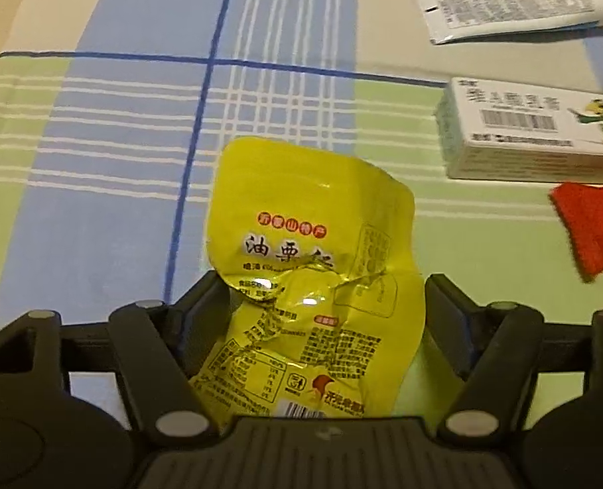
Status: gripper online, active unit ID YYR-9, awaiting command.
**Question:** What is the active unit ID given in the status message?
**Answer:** YYR-9

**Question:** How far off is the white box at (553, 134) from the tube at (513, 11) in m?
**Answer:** Approximately 0.098 metres

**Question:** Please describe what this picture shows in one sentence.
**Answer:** A yellow packet with Chinese writing lies on a checked cloth between two black gripper fingers, with a white box, a red item and part of a white tube-like package at the right.

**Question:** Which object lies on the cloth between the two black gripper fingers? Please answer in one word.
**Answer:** Packet

